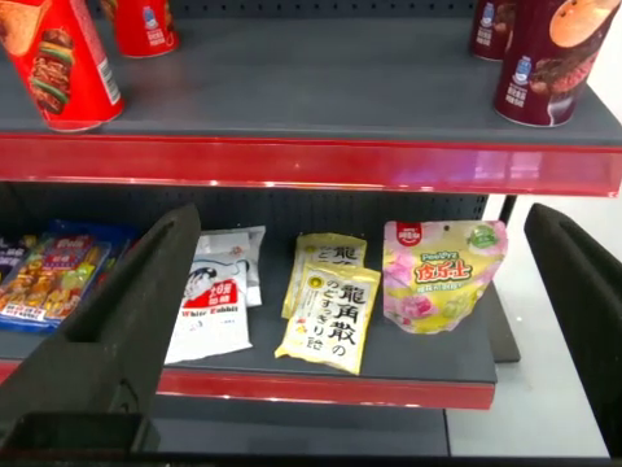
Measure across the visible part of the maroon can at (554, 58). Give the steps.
Physical size ≈ 6.0 cm
Edge pixels: (509, 48), (591, 67)
Apparent size = √((591 - 509)² + (67 - 48)²) = 84 px
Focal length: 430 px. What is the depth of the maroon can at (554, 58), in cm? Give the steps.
Depth = focal length · physical size / apparent size = 430 · 6.0 / 84 = 30.7 cm
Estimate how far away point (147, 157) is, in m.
0.348
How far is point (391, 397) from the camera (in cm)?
65.1
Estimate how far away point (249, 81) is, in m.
0.417
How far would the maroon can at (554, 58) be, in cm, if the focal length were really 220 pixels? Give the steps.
Depth = focal length · physical size / apparent size = 220 · 6.0 / 84 = 15.7 cm
